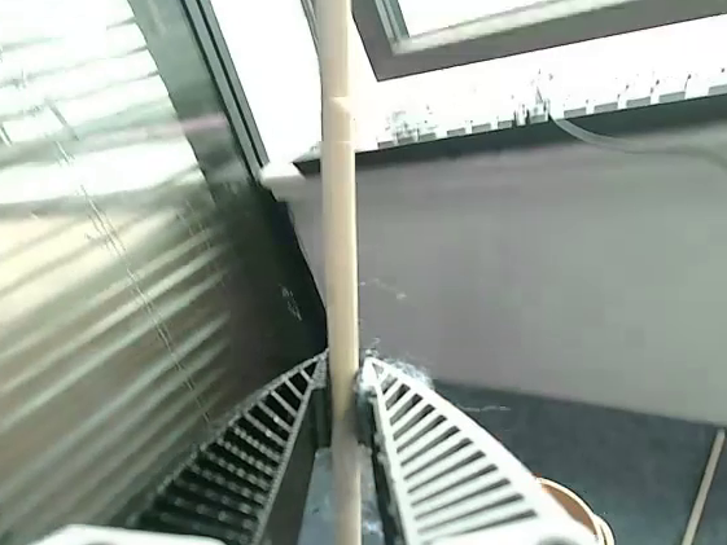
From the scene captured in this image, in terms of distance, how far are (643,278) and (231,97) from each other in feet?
1.61

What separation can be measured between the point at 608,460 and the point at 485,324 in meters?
0.18

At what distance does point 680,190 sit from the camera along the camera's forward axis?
1.678 ft

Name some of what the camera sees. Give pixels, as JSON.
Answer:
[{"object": "wooden chopstick", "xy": [337, 170]}]

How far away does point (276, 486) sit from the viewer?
9.3 cm

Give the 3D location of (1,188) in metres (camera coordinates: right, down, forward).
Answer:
(-0.332, -0.077, 0.534)

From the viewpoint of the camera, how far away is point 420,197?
0.64 meters

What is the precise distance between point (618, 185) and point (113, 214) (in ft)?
1.62

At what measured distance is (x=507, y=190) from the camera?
58.8cm

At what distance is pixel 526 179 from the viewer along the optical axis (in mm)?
574

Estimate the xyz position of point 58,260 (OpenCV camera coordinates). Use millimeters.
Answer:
(-300, -11, 574)

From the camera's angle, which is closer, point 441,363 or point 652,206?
point 652,206

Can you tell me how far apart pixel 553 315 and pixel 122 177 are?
475 mm

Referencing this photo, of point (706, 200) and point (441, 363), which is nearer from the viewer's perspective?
point (706, 200)

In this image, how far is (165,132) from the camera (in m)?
0.65

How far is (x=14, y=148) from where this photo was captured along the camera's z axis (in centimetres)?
54.0

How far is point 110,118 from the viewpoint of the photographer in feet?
1.99
